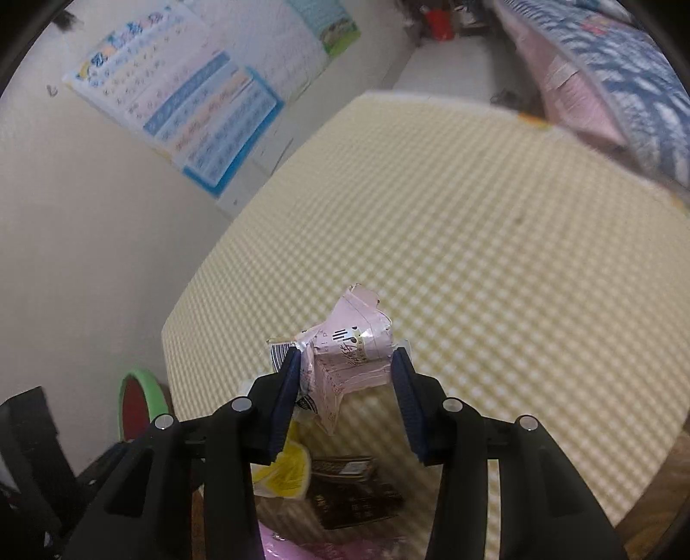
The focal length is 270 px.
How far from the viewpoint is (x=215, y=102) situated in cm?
51.0

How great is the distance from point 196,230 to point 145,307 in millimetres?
231

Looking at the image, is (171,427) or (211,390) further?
(211,390)

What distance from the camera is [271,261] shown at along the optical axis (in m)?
0.295

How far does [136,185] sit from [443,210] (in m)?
0.614

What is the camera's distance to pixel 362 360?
0.126 metres

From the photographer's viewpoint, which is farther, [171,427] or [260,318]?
[260,318]

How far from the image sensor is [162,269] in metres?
0.522

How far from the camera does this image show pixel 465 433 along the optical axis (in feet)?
0.202

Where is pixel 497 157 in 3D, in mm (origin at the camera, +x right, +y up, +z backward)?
(147, 130, -202)

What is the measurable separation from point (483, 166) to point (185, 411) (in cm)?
45.0

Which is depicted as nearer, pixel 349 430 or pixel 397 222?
pixel 349 430

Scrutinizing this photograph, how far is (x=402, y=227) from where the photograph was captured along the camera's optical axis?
0.226 m

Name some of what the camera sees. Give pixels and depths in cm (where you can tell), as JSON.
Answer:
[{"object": "pale pink wrapper", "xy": [350, 349], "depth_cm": 12.3}, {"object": "dark brown packet", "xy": [354, 487]}]

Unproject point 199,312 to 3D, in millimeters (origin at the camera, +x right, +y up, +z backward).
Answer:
(-209, -32, -337)

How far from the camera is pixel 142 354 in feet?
1.626

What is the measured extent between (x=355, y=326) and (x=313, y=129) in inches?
36.35

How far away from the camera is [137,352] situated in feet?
1.584
